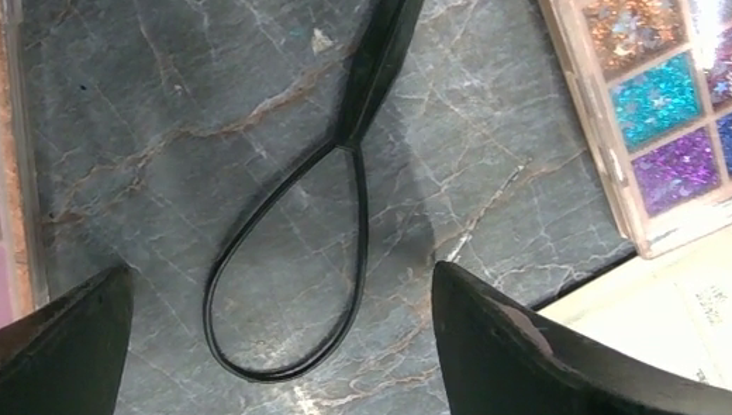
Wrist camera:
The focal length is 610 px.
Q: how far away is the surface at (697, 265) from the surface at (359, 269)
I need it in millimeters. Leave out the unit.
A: 87
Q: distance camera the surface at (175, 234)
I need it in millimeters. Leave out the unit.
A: 141
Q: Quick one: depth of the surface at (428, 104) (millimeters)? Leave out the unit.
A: 136
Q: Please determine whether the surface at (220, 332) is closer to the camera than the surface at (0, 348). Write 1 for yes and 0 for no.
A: 0
